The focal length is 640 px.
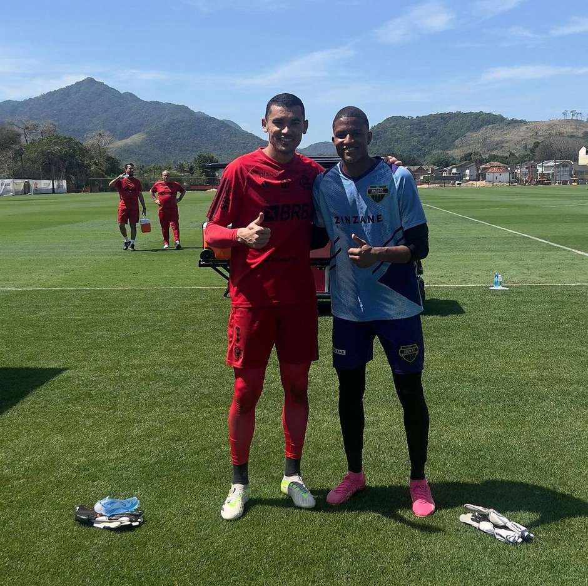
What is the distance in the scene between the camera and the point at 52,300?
905 cm

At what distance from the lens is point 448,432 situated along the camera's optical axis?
14.1 ft

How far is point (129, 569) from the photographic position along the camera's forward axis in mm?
2848

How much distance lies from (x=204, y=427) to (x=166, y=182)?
12046mm

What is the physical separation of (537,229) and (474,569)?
1744cm

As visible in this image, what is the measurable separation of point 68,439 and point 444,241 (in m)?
13.5

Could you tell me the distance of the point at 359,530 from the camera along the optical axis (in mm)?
3170

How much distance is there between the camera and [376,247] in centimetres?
314

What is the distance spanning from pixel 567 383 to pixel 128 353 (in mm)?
4007

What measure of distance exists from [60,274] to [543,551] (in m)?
10.3

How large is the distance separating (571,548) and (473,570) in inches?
20.3

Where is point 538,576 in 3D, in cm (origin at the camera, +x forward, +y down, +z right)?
(276, 123, 106)

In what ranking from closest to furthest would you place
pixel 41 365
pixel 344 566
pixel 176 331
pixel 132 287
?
pixel 344 566 → pixel 41 365 → pixel 176 331 → pixel 132 287

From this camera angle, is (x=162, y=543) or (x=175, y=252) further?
(x=175, y=252)

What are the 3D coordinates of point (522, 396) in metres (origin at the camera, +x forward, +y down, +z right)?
(4.95, 0.80, 1.77)

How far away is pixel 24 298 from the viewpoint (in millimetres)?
9234

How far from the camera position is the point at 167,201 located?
1529 centimetres

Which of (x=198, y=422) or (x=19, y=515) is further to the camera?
(x=198, y=422)

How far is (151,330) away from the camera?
721cm

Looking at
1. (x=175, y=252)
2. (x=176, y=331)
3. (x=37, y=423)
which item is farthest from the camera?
(x=175, y=252)

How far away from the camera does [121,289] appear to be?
994 centimetres

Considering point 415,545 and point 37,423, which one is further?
point 37,423

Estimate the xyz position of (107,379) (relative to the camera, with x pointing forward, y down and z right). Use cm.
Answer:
(549, 75, -160)
